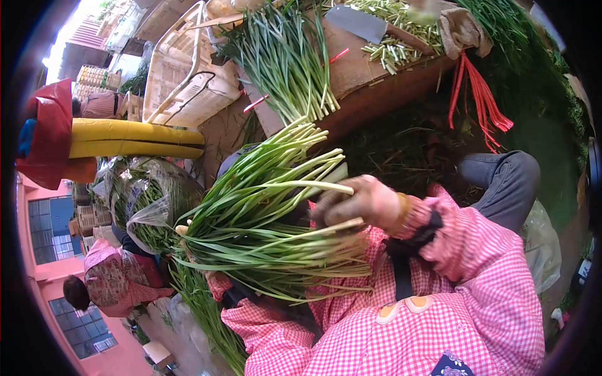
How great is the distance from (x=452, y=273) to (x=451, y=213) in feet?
0.321

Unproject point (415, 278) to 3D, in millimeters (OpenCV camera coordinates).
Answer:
(174, 146, 252)

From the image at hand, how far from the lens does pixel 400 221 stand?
22.5 cm

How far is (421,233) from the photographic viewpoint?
8.74 inches

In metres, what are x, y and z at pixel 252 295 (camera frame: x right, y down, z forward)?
(-0.099, 0.192, 0.298)

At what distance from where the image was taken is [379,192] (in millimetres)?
234

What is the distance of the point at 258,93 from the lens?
0.465 metres

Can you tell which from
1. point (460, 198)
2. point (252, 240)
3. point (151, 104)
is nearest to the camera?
point (252, 240)

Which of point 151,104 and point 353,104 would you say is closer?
point 353,104

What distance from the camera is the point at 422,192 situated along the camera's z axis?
545 millimetres

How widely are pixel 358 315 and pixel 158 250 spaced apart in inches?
26.07

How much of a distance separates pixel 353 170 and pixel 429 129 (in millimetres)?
312

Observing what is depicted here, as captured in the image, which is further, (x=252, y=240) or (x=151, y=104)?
(x=151, y=104)

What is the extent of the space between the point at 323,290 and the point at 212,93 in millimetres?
826

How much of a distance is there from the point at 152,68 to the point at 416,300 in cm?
140.5

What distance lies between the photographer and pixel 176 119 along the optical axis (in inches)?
30.89

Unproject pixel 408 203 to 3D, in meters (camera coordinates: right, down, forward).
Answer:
(0.131, 0.020, 0.225)

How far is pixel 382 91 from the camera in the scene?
1.425 feet

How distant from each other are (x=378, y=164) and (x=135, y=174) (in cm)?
89.2

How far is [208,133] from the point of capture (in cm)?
94.1

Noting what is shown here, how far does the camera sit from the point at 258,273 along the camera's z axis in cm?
29.6

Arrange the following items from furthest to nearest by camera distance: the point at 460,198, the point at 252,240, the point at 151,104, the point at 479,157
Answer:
the point at 151,104, the point at 460,198, the point at 479,157, the point at 252,240

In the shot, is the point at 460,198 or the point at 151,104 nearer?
the point at 460,198
